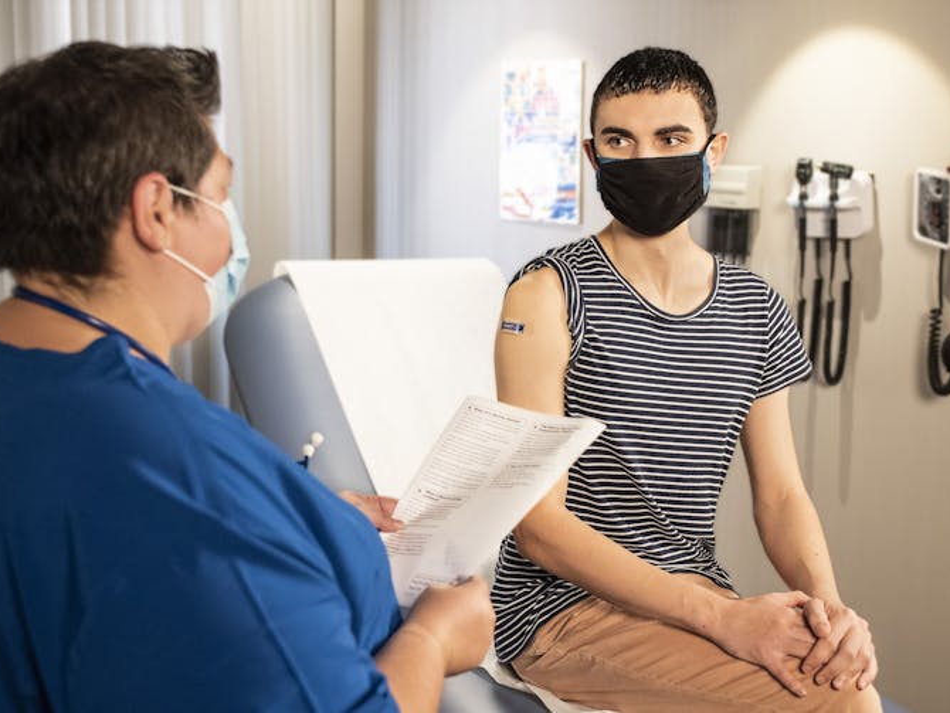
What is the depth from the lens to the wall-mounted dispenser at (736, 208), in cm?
270.9
